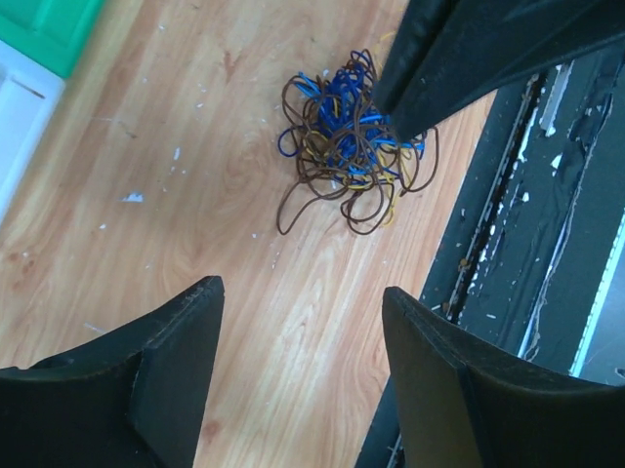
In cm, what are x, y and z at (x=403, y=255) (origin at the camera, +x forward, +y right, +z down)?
(33.2, 7.1, 1.7)

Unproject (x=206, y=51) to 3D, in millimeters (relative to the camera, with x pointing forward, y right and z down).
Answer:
(298, -75, -130)

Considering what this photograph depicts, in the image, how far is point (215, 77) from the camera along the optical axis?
299 mm

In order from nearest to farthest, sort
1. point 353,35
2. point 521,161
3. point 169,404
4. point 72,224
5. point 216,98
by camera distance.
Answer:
point 169,404, point 72,224, point 216,98, point 353,35, point 521,161

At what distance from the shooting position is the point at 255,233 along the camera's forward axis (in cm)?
30.5

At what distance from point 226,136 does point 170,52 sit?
6.9cm

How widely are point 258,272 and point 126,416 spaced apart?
0.779 feet

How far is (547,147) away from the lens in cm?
36.4

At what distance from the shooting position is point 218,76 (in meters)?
0.299

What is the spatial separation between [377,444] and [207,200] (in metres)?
0.237

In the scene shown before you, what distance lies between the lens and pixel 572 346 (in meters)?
0.364

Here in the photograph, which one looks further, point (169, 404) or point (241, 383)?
point (241, 383)

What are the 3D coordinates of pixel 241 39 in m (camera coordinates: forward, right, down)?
(0.304, -0.051, -0.141)

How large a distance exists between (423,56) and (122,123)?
246 mm

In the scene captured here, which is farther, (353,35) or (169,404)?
(353,35)

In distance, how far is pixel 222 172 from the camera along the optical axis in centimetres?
30.0

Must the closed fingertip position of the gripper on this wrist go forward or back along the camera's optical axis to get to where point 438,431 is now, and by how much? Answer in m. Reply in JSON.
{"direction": "back", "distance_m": 0.065}

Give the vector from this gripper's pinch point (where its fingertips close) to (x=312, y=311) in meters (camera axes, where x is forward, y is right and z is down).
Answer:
(0.166, 0.003, 0.038)

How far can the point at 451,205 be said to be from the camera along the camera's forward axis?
0.342 m

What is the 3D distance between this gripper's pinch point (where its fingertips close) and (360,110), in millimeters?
158

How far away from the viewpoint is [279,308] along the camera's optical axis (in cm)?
30.9

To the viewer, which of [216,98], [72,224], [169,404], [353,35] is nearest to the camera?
[169,404]

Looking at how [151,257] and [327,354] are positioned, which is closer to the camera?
[151,257]

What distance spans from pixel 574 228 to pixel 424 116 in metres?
0.332

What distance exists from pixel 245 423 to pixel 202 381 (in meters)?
0.207

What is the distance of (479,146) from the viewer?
0.352 m

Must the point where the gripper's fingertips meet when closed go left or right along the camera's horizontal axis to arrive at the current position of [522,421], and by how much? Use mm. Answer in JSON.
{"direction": "right", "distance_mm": 31}
